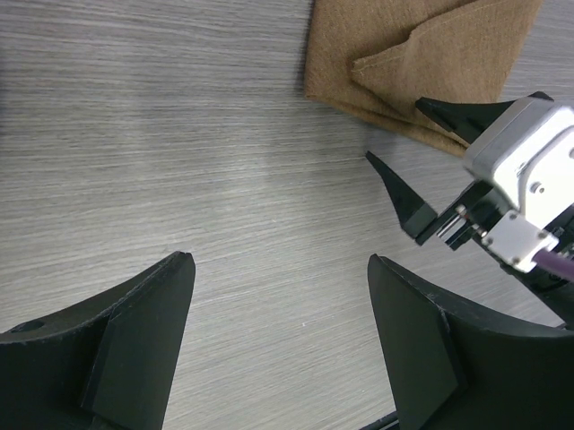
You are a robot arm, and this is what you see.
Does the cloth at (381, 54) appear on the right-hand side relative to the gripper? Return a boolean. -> true
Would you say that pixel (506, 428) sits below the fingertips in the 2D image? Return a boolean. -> true
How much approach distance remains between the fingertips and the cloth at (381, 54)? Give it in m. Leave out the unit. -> 0.201
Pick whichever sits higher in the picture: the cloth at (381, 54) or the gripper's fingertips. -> the cloth at (381, 54)
